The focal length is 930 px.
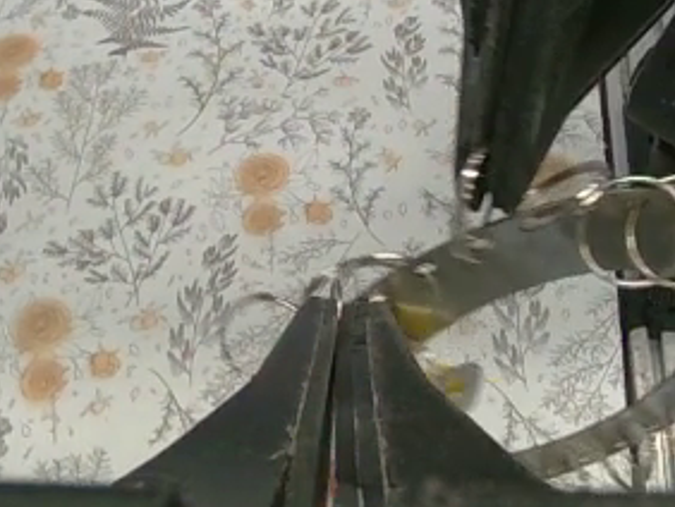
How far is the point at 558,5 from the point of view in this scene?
0.551ft

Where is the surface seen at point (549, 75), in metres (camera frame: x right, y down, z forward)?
(0.040, -0.033, 0.171)

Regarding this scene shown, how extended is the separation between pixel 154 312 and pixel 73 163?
6.08 inches

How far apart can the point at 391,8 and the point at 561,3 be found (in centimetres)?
61.6

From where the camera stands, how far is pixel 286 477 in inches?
3.09

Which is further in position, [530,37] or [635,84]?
[635,84]

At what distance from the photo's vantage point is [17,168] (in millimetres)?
692

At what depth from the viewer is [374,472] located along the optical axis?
80mm

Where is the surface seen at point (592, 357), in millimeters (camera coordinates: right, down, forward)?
(154, 62, 561)

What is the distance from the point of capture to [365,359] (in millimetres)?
114

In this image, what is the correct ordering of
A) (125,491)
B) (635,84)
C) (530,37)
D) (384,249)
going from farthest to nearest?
(384,249) > (635,84) > (530,37) > (125,491)

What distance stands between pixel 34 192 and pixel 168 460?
62.8cm

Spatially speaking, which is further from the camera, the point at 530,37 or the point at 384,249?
the point at 384,249

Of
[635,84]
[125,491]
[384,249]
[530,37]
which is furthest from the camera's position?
[384,249]

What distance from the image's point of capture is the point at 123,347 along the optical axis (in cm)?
59.4

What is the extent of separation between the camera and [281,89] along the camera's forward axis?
71.8 centimetres

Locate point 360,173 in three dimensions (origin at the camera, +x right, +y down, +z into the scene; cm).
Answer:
(1.6, -5.8, 66.1)

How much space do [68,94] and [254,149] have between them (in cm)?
16.9

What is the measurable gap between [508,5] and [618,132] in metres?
0.521

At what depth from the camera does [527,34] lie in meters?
0.169

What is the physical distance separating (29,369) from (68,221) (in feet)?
0.385

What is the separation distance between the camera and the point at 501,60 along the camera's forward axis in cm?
17.2
